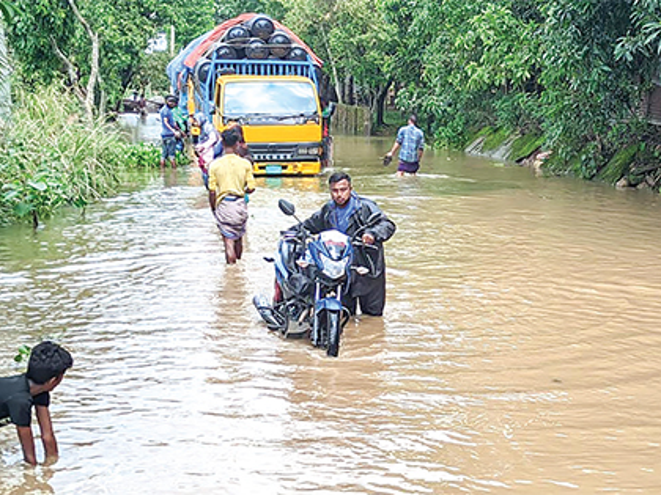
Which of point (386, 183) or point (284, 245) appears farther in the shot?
point (386, 183)

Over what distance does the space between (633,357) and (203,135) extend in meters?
12.7

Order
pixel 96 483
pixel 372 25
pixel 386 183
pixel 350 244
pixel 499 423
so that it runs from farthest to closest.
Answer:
1. pixel 372 25
2. pixel 386 183
3. pixel 350 244
4. pixel 499 423
5. pixel 96 483

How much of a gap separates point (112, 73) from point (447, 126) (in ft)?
39.8

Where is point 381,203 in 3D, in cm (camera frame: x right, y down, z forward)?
(84, -73, 1671)

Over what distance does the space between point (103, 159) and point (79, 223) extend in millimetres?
3653

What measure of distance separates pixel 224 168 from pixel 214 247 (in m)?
1.79

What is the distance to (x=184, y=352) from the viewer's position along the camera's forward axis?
296 inches

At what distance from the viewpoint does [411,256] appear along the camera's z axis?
1161cm

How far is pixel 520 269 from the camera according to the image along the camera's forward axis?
10.8 meters

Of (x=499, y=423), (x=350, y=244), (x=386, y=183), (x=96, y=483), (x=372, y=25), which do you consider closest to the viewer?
(x=96, y=483)

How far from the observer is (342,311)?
24.6ft

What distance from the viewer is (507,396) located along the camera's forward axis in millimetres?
6501

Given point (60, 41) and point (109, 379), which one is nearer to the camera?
point (109, 379)

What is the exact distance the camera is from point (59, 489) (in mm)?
5012

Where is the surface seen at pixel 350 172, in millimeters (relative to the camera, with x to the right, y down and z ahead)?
(452, -1731, 23214)

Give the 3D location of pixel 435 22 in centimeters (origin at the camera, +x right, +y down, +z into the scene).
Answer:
(317, -681, 3061)

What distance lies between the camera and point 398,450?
218 inches

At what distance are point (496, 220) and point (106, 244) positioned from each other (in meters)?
5.67

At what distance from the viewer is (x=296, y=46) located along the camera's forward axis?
21.4 meters

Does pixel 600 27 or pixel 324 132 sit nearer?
pixel 600 27

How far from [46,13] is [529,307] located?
15568mm

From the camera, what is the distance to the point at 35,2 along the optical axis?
21.6 metres
